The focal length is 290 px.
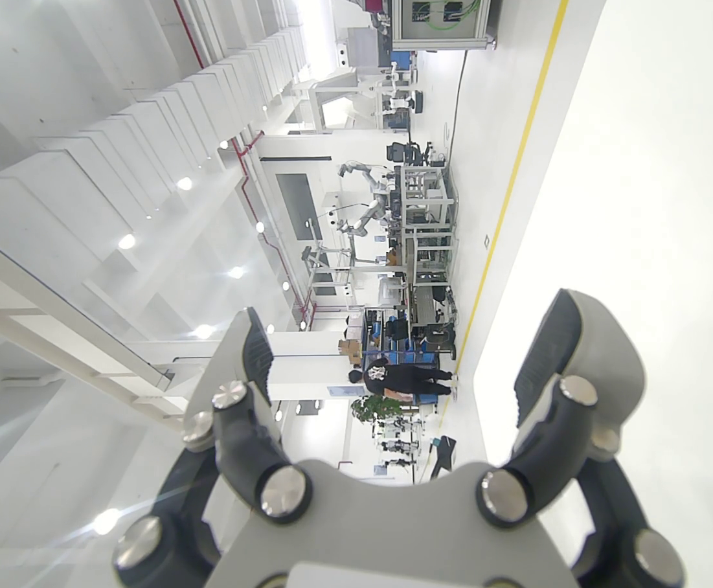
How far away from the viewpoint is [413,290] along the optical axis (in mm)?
4771

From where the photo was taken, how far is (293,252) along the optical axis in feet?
24.047

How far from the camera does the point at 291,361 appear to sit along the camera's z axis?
20.338 ft

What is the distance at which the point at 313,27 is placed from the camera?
596.1cm

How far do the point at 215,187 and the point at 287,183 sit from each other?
6.504 feet

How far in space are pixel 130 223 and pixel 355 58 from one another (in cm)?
518.5

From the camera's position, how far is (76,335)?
3811 millimetres

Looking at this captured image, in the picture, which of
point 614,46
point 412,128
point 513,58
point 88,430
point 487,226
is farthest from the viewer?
point 412,128

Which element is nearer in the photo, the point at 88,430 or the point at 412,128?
the point at 88,430

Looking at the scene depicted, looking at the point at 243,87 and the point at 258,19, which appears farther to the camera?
the point at 258,19

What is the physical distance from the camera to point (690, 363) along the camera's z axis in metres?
0.213

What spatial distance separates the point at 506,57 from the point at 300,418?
25.393 feet

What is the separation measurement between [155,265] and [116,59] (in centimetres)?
245.0

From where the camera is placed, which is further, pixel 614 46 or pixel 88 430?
pixel 88 430

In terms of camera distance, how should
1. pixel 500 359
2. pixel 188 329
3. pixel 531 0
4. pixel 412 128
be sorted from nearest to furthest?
pixel 500 359, pixel 531 0, pixel 188 329, pixel 412 128

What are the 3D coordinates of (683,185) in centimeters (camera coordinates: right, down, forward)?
(28.8, -9.6, 21.4)

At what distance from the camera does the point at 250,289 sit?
21.725 feet

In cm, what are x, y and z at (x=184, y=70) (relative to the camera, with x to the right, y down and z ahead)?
(-244.9, -327.6, 456.3)

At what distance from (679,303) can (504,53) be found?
3.022m

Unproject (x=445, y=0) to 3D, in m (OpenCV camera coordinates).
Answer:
(0.774, -2.523, 2.349)

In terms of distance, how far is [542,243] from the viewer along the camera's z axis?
1.521 ft

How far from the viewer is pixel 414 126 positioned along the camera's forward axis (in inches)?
252.34

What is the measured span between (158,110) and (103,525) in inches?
217.86
